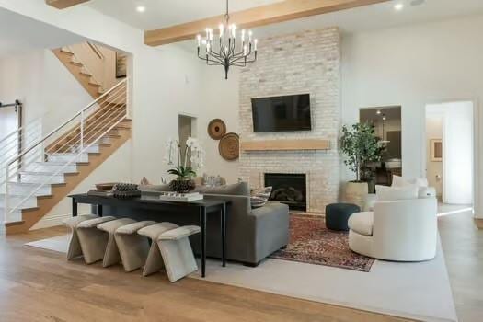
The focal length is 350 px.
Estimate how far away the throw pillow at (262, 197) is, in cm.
407.0
